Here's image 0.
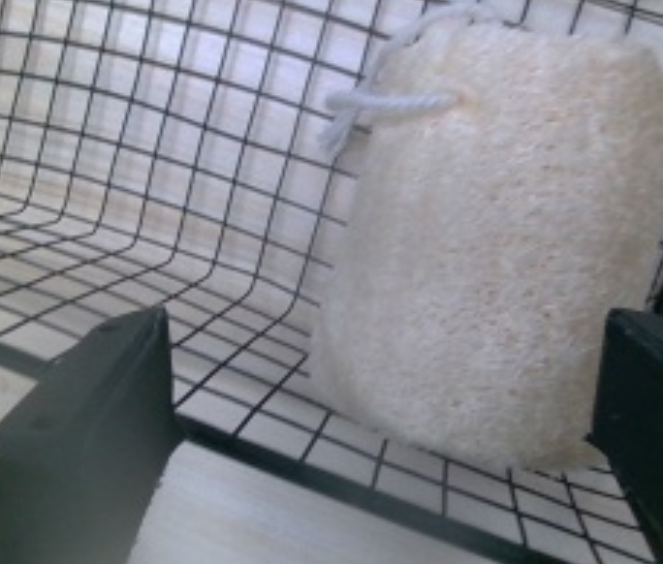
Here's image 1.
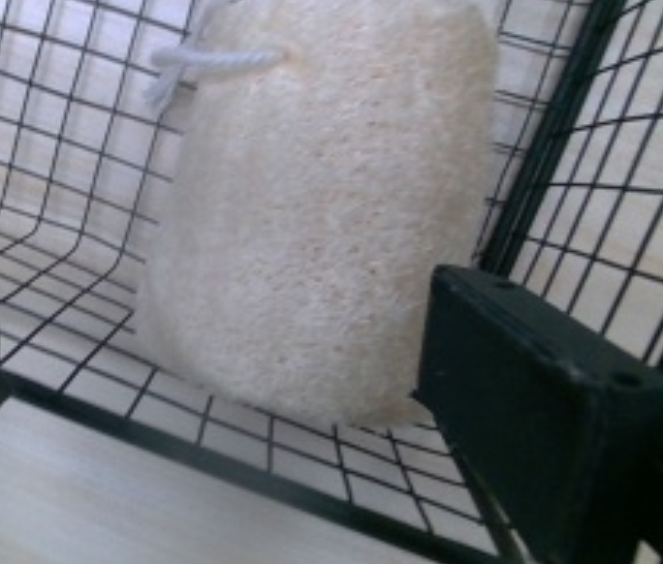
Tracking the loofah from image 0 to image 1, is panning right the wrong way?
yes
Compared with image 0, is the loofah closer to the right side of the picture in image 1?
no
